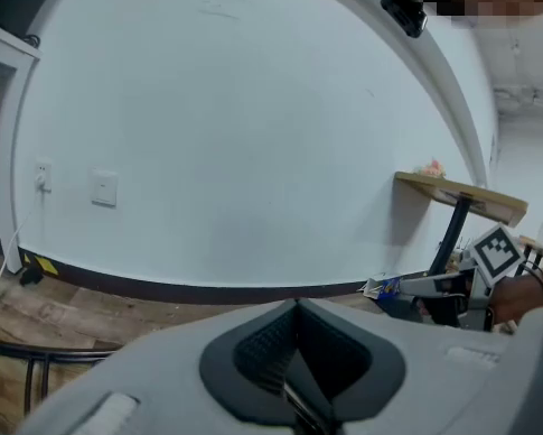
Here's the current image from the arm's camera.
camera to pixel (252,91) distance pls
~0.449 metres
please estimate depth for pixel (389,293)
~0.823 metres
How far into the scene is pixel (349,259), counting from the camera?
~0.787 metres
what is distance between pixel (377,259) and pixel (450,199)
~0.591 metres
